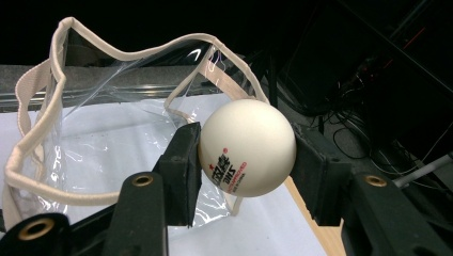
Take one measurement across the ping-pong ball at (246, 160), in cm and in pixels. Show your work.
True size ≈ 3.8 cm
Edge pixels: (246, 99), (246, 196)
Size in pixels = 196 - 99 = 97 px
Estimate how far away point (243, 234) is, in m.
0.35
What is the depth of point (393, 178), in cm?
145.3
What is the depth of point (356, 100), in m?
1.76
